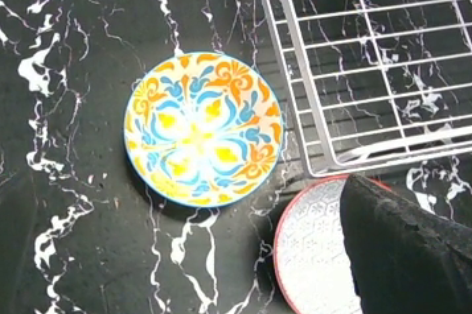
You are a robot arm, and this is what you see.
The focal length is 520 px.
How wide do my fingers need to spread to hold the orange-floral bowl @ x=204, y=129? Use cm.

12.0 cm

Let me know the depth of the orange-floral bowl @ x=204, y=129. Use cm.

43.7 cm

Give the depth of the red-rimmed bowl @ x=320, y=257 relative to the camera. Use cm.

41.7 cm

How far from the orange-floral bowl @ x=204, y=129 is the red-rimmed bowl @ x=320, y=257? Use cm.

14.1 cm

